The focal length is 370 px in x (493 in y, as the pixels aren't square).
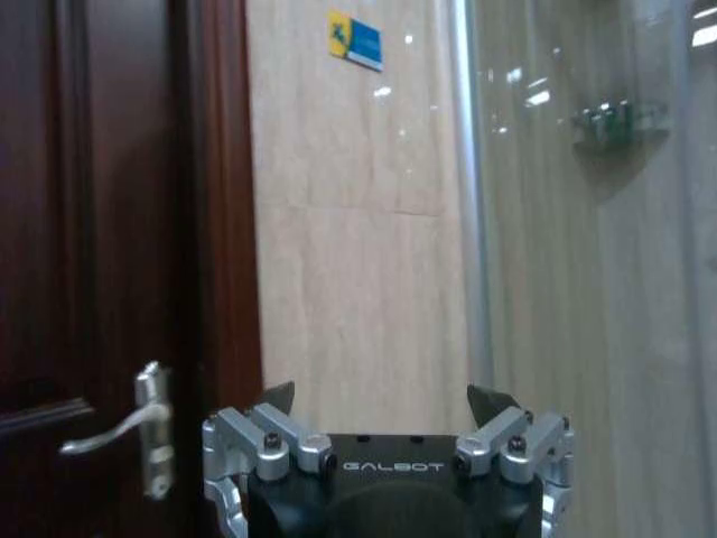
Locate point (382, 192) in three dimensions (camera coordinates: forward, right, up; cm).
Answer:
(68.9, 4.2, 11.5)

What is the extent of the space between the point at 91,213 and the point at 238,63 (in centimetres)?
25.5

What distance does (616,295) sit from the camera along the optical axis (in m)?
0.624

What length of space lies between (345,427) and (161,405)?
283 mm

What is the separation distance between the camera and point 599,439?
0.642 m

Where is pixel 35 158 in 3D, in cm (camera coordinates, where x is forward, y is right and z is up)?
(46.9, -41.8, 11.1)

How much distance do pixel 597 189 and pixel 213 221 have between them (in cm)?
64.7

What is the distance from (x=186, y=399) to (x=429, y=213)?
51.6cm

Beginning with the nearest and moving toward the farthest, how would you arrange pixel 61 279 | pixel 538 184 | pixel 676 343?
1. pixel 61 279
2. pixel 676 343
3. pixel 538 184

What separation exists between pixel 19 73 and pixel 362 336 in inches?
21.35

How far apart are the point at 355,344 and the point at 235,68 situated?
37.1 cm

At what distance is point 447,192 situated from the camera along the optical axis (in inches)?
31.48

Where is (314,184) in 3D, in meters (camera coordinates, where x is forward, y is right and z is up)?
(0.604, -0.076, 0.111)

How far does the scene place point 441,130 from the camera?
0.804 metres

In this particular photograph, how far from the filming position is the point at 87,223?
49.6 centimetres

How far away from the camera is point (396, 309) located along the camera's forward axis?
27.01 inches

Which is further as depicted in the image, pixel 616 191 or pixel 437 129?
pixel 437 129

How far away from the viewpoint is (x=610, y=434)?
0.630m

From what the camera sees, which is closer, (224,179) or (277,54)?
(224,179)

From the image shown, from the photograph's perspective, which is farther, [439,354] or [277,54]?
[439,354]

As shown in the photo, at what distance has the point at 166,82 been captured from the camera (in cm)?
55.1

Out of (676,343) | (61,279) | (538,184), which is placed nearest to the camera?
(61,279)

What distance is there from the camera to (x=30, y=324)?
460mm
